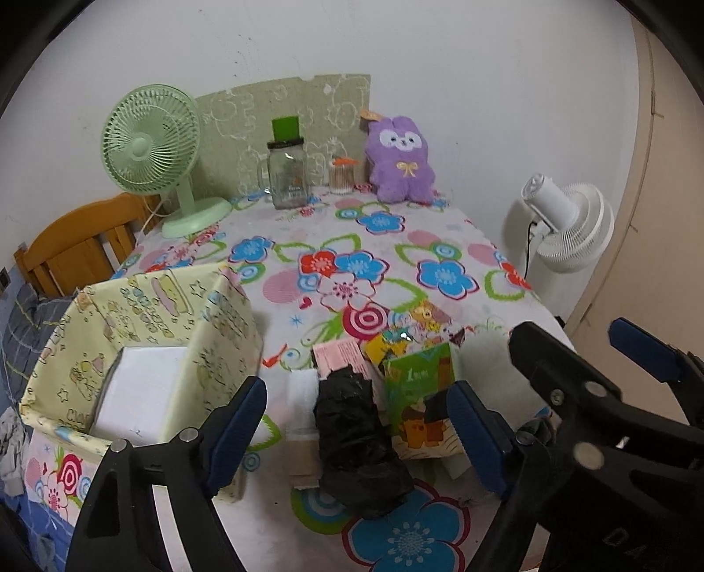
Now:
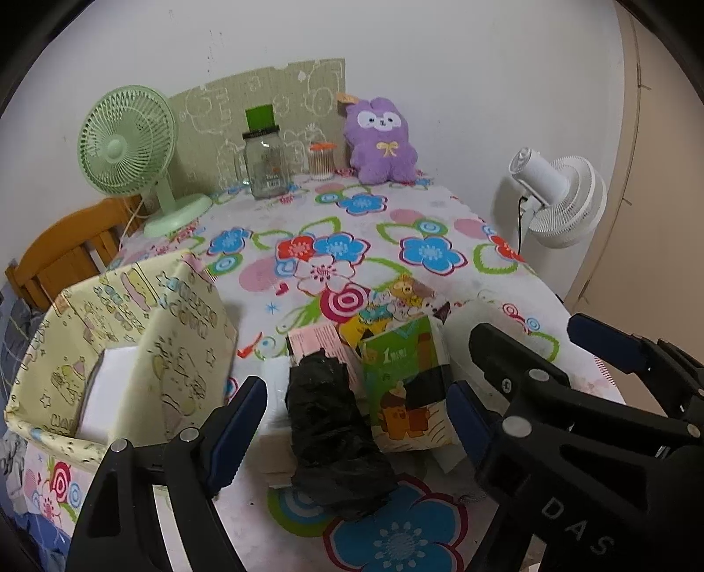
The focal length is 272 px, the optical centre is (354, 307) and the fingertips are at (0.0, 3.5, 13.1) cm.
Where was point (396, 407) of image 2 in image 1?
[415, 420]
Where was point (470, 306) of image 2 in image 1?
[480, 331]
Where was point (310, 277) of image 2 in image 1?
[332, 293]
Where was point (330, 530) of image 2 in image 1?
[348, 528]
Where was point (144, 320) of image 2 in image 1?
[172, 325]
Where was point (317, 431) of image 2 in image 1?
[344, 439]
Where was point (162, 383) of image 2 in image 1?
[205, 391]
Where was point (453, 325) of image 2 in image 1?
[467, 350]
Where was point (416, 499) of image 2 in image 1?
[426, 502]
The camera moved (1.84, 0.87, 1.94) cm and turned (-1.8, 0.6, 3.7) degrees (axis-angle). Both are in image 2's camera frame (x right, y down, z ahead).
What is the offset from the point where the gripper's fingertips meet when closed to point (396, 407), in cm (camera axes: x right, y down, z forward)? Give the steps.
Same point in image 1: (415, 420)
Lens distortion: too large to triangulate
Estimated depth ≈ 14.1 cm
Right of the camera ≈ 2.3 cm
Down from the camera ≈ 5.5 cm
Offset = (right, down, depth) − fingertips = (2.3, 5.5, 14.1) − (0.0, 3.5, 13.1) = (2.3, 2.0, 1.0) cm
Is that point where the fingertips would close? no
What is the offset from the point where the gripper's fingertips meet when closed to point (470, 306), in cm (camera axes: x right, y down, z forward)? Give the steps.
Same point in image 1: (480, 331)
Lens distortion: too large to triangulate
Estimated depth ≈ 15.9 cm
Right of the camera ≈ 7.2 cm
Down from the camera ≈ -0.1 cm
Offset = (right, down, depth) − fingertips = (7.2, -0.1, 15.9) − (0.0, 3.5, 13.1) = (7.2, -3.6, 2.8) cm
Is that point where the fingertips would close? no
